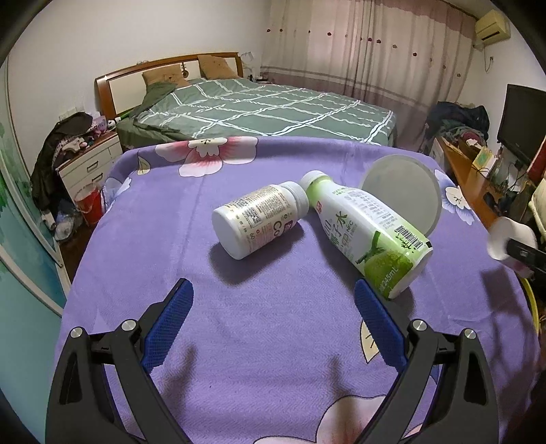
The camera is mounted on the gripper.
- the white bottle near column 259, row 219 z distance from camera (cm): 16.4
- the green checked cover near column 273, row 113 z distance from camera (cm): 113.5
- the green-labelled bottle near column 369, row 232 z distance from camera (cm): 14.8
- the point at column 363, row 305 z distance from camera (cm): 9.7
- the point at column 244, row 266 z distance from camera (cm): 18.0
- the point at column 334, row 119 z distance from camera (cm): 110.2
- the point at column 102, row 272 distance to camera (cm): 16.0
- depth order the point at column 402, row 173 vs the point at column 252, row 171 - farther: point at column 252, row 171
